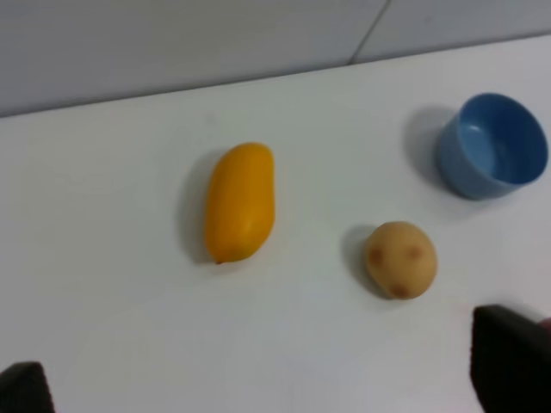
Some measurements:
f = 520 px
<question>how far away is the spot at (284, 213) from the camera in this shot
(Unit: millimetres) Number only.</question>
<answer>509</answer>
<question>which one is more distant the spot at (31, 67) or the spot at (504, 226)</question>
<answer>spot at (504, 226)</answer>
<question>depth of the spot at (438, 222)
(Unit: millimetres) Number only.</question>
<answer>552</answer>
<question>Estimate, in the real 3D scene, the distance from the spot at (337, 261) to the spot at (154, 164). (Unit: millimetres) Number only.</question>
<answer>196</answer>
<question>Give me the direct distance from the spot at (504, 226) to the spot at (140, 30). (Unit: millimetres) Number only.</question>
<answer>418</answer>
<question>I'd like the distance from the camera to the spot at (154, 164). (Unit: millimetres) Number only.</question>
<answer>495</answer>
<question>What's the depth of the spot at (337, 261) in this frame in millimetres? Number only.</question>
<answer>503</answer>
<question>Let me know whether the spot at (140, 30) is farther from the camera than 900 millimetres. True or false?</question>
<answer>False</answer>
